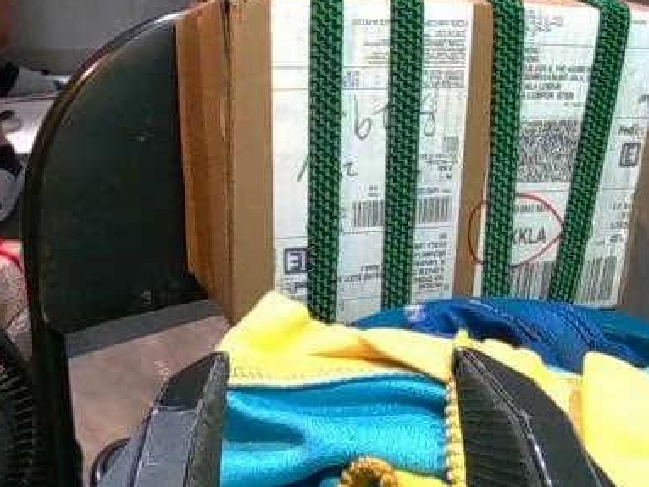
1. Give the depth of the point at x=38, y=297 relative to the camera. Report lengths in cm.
40.1
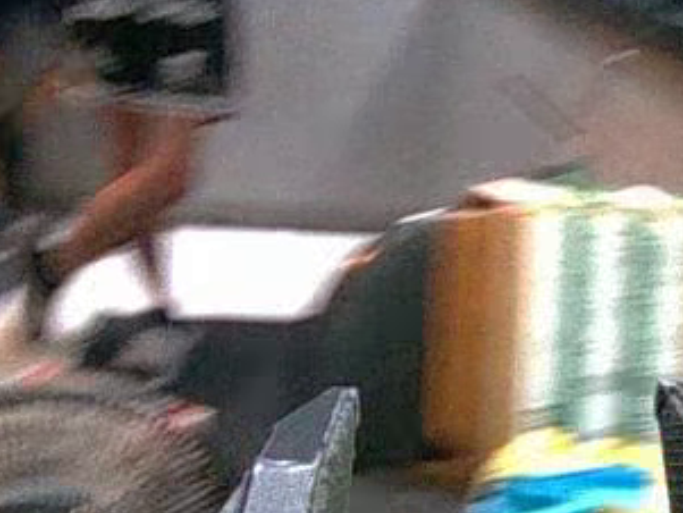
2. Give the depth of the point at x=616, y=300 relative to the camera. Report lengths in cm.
51.4
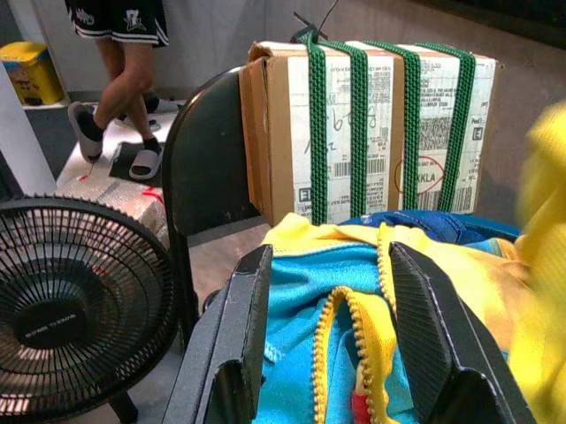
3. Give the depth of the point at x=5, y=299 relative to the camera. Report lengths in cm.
44.9
